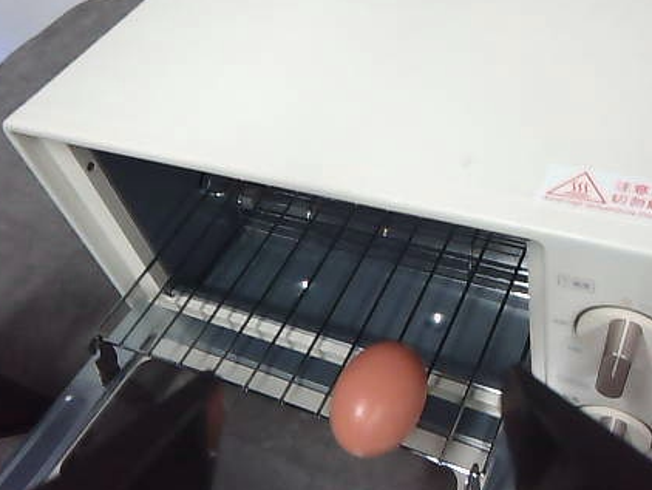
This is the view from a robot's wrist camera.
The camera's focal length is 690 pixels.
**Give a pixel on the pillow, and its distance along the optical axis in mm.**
I'd need a view that shows the pillow, and this one doesn't.

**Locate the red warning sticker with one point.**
[620, 195]

